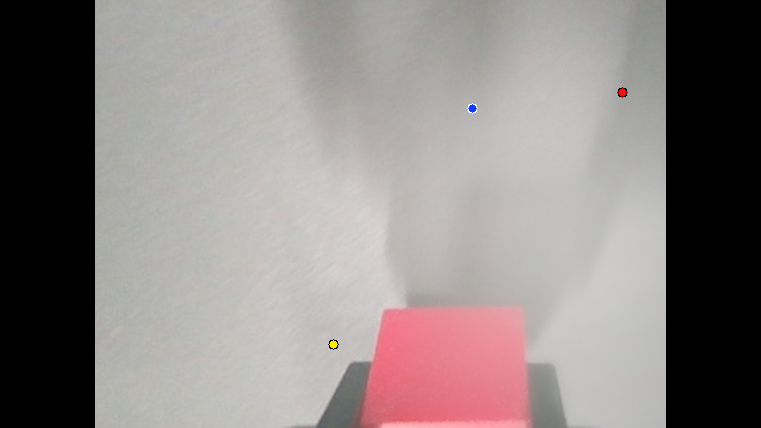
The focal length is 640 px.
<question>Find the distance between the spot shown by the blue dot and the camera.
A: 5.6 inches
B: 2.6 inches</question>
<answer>A</answer>
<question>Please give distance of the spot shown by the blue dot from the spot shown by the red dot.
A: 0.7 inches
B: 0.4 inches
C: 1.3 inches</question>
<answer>C</answer>
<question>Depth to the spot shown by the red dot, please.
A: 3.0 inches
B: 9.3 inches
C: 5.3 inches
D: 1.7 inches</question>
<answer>C</answer>
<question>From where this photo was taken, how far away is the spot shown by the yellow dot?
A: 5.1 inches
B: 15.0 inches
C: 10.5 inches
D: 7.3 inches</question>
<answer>D</answer>
